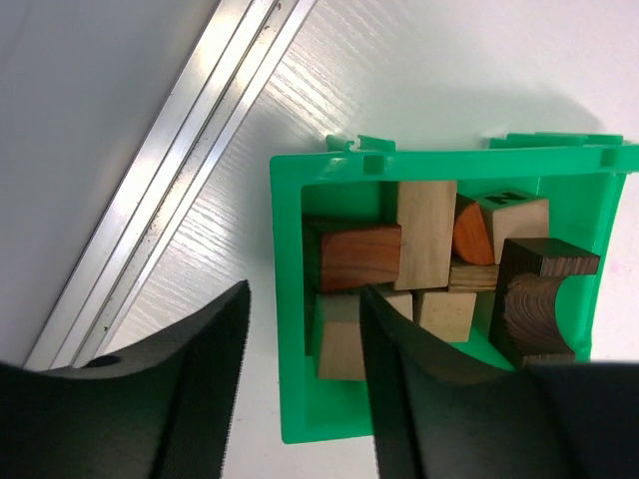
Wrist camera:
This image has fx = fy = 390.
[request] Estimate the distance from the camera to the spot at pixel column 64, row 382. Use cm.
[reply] Looks like 4.3cm.
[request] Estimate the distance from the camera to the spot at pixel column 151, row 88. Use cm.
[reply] Looks like 18.9cm.
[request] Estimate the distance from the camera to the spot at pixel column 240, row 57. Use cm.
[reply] Looks like 19.3cm.
